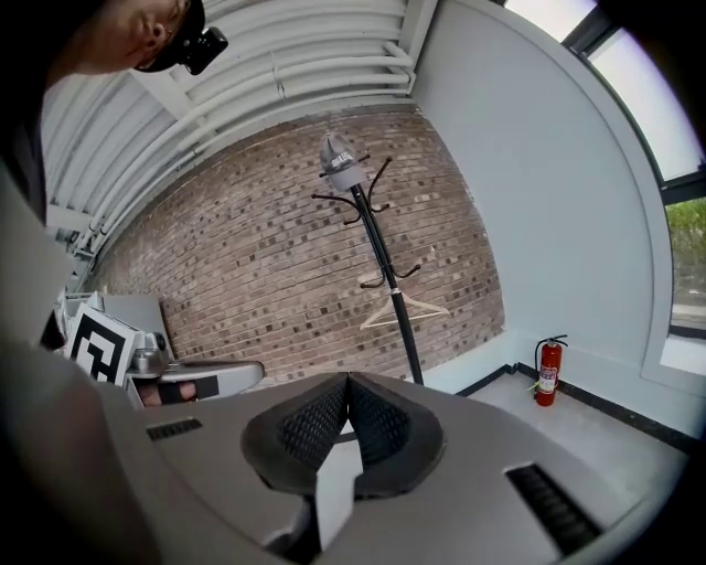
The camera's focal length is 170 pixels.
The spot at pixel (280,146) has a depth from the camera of 1.000 meters.
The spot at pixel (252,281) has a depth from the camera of 0.996 meters.
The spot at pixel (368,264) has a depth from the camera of 1.028 meters.
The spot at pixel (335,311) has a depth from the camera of 1.020 meters.
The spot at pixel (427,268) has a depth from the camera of 1.047 meters.
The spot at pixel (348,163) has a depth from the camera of 0.523 meters.
